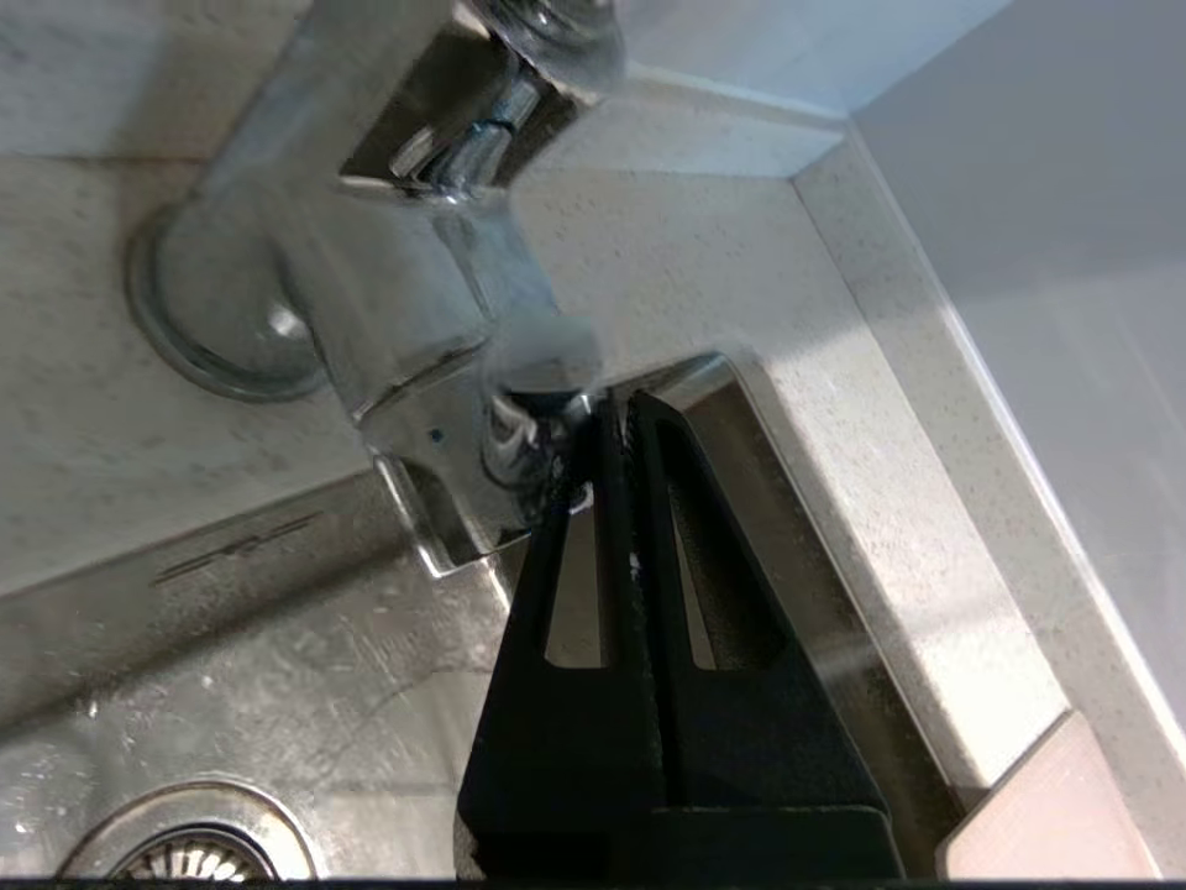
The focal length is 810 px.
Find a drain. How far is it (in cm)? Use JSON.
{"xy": [201, 832], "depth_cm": 34.7}
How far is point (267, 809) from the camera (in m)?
0.369
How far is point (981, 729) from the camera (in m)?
0.389
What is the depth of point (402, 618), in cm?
46.0
